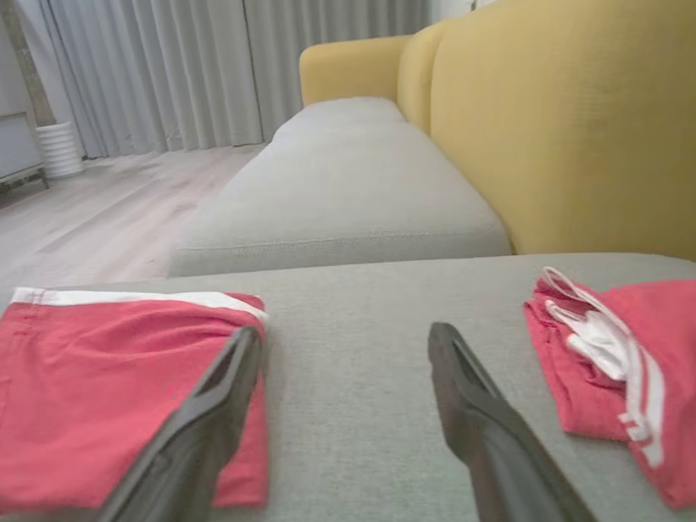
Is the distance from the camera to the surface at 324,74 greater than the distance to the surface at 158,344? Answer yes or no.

Yes.

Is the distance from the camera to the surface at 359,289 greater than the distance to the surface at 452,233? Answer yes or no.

No.

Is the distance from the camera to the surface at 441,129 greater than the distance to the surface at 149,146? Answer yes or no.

No.

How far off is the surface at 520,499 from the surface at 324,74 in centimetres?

Around 303.2 centimeters, point to point.

